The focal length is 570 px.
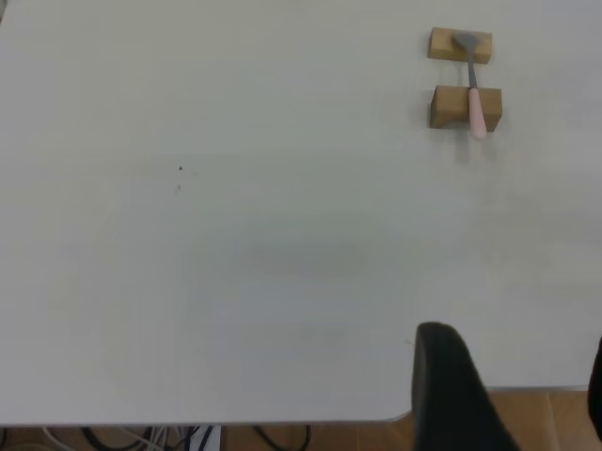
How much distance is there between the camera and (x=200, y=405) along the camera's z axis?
0.457 meters

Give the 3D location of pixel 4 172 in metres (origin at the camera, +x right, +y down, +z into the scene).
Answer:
(-0.287, -0.057, 0.552)

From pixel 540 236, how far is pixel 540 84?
0.174 m

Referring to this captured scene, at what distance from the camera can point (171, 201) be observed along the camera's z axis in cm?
53.6

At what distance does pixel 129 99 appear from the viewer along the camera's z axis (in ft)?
1.929

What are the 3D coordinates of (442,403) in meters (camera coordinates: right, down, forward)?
(0.021, 0.027, 0.092)

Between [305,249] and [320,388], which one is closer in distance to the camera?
[320,388]

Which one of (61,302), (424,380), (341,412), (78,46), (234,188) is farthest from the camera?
(78,46)

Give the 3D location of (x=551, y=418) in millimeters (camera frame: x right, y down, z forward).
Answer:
(562, 430, 1340)

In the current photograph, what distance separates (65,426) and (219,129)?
0.298 meters

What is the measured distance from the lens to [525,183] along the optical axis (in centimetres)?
54.0

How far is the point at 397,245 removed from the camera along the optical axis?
51.4cm

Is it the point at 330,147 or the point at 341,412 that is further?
the point at 330,147

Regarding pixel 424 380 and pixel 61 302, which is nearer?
pixel 424 380

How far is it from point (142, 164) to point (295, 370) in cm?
24.7

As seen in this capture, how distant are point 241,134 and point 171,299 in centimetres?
17.8

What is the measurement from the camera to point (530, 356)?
470 mm

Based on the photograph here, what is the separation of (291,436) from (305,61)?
0.967 meters

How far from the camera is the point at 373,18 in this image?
2.073 feet

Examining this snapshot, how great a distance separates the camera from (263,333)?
480 mm

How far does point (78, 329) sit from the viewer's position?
1.589 feet

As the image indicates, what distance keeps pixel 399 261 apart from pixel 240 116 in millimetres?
217

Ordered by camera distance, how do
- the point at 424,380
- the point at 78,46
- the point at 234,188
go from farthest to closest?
the point at 78,46 → the point at 234,188 → the point at 424,380
